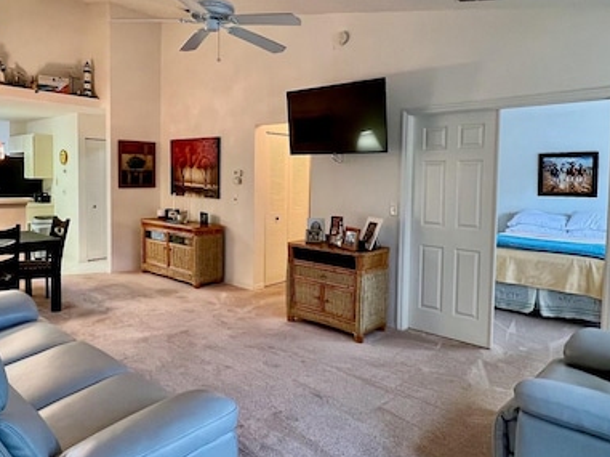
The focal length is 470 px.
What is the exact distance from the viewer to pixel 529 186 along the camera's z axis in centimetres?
690

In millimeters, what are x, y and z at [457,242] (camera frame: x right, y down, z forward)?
(1318, 116, 4154)

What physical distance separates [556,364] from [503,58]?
2.39 m

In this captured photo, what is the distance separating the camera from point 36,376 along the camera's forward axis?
2112 mm

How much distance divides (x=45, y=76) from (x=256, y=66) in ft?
9.53

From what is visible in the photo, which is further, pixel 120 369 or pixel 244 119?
pixel 244 119

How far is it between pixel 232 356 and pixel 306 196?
317cm

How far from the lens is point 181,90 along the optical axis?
21.1 feet

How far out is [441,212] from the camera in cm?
422

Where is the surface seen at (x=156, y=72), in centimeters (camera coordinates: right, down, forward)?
(-217, -227, 668)

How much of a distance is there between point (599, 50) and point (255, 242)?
3908 mm

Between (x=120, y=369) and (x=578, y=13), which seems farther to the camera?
(x=578, y=13)

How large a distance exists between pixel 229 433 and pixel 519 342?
3.27 m

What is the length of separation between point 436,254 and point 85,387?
3.12m

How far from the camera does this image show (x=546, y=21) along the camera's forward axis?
3.47 meters

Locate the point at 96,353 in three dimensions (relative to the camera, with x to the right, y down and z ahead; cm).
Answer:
(-105, 62, 238)

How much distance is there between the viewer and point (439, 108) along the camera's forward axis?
4051 mm

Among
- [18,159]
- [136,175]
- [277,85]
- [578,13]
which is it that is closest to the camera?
[578,13]

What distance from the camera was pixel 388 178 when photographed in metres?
4.41

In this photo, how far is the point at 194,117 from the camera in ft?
20.7

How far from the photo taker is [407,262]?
441 centimetres

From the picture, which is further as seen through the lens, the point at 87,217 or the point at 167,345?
the point at 87,217

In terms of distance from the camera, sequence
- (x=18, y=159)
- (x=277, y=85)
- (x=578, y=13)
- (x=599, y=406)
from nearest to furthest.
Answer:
(x=599, y=406) < (x=578, y=13) < (x=277, y=85) < (x=18, y=159)
